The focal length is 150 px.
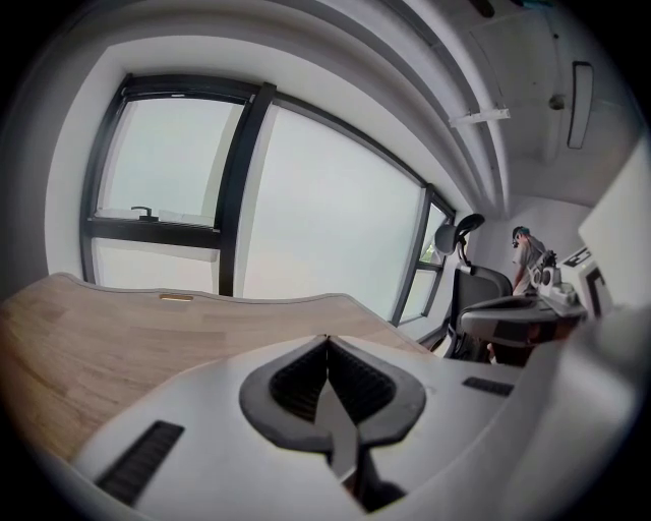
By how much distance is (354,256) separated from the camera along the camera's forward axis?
1.214m

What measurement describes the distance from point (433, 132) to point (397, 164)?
0.411 m

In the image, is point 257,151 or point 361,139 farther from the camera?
point 361,139

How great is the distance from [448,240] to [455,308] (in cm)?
45.1

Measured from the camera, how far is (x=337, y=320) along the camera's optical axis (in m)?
0.487

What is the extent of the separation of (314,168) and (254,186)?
0.394m

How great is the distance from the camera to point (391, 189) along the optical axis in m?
1.230

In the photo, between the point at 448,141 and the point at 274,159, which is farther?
the point at 448,141

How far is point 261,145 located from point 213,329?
3.028 feet

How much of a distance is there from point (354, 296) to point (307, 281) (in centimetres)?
49.0

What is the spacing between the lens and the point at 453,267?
5.902 ft

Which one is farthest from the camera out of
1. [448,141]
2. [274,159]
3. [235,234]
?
[448,141]

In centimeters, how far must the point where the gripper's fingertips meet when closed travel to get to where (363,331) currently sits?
39.1

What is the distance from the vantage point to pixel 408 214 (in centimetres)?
140.7

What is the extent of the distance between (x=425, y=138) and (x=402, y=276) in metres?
1.315

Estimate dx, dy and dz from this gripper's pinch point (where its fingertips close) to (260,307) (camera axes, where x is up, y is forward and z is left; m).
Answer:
(-0.103, 0.353, 0.216)

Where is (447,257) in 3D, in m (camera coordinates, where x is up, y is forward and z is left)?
(0.026, 1.884, -1.761)

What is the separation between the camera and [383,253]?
4.489 ft

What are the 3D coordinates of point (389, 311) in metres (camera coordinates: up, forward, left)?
(-0.606, 1.655, -0.739)

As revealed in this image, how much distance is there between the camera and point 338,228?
3.548 feet

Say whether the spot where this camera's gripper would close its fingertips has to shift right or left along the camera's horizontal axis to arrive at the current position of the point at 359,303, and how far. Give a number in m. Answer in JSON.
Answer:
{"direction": "right", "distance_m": 0.143}

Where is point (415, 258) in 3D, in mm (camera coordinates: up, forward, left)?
(8, 1502, -963)

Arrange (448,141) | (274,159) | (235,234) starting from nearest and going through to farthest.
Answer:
(235,234) → (274,159) → (448,141)

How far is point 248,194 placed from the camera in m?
0.761

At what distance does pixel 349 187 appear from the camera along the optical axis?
1.043 m

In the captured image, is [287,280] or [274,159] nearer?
[274,159]

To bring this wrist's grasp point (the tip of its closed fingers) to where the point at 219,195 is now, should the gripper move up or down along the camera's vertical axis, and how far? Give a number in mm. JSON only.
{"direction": "up", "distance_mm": 363}
